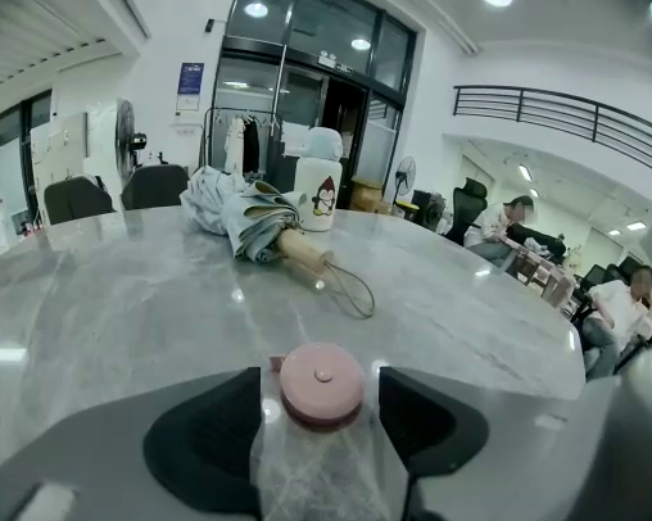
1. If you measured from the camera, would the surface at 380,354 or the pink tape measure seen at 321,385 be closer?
The pink tape measure seen at 321,385
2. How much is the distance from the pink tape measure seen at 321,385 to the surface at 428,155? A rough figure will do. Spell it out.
One hundred ninety-one inches
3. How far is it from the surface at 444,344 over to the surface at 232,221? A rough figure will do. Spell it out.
Eleven inches
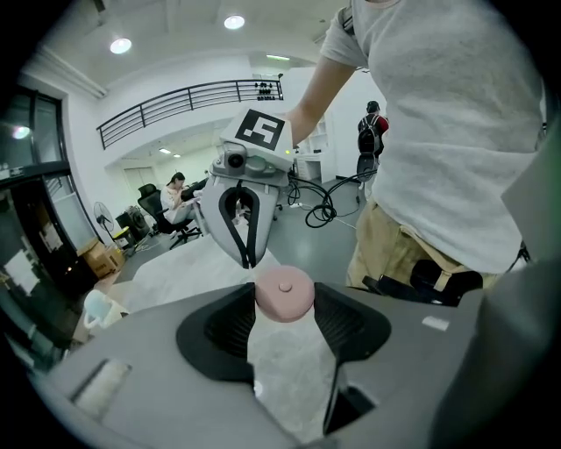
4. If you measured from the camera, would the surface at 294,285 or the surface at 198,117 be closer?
The surface at 294,285
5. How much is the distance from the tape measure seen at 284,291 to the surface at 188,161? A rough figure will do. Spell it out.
Two hundred forty inches
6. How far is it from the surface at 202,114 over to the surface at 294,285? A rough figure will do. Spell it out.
One hundred eighty-four inches
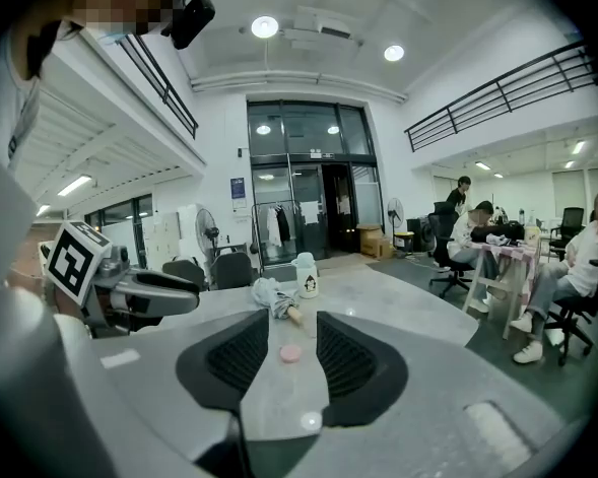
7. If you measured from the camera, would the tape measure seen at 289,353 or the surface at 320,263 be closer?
The tape measure seen at 289,353
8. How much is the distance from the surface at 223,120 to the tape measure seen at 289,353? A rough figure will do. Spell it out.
One hundred sixty-eight inches
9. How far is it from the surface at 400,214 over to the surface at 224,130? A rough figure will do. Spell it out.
One hundred eighty-seven inches
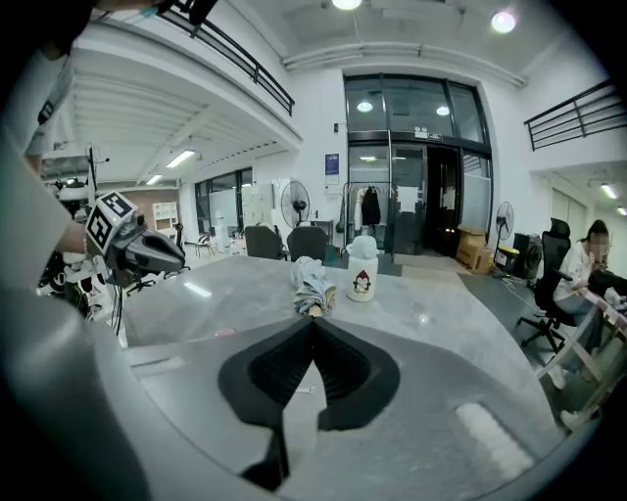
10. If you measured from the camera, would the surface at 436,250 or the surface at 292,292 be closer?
The surface at 292,292
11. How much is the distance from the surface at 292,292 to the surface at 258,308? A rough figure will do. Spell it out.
Five inches
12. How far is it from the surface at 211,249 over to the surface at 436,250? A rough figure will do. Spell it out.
Two hundred forty-three inches
